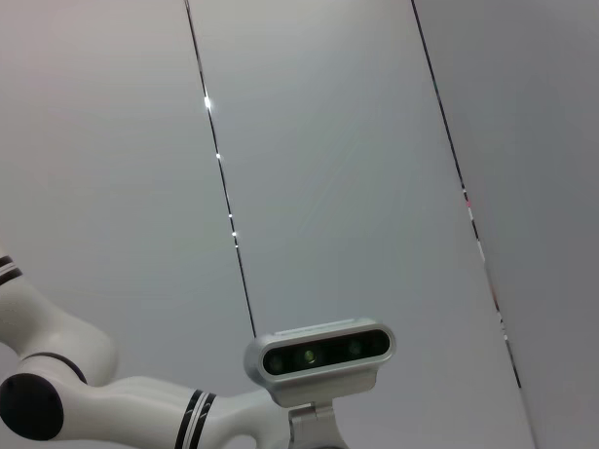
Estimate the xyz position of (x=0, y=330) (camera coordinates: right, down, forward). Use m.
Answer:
(-0.252, 0.089, 0.503)

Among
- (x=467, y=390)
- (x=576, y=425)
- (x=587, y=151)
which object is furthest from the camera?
(x=467, y=390)

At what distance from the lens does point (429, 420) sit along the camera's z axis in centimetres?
91.8

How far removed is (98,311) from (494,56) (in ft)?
2.221

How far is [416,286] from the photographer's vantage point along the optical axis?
3.135 ft

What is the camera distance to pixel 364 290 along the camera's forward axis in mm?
941

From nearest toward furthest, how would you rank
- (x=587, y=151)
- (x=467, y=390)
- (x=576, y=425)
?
1. (x=587, y=151)
2. (x=576, y=425)
3. (x=467, y=390)

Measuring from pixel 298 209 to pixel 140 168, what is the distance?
9.95 inches

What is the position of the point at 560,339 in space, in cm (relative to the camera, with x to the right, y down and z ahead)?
(36.6, 16.1, 83.2)

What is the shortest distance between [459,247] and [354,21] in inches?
16.85

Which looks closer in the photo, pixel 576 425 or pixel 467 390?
pixel 576 425

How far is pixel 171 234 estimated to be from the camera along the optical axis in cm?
89.9

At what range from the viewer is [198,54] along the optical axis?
0.962m

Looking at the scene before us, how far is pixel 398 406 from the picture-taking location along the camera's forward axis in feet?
3.004

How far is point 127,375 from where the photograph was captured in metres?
0.850

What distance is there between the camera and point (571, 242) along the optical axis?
2.525 feet

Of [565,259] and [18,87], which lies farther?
[18,87]

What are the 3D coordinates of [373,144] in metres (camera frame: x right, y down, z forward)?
(0.124, -0.134, 0.989)

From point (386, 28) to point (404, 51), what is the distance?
5.1cm

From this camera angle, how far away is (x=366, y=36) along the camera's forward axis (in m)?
1.024

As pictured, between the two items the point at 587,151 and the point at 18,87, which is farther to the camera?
the point at 18,87

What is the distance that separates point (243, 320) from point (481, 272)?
40.0 cm

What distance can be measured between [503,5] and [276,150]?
1.285 ft
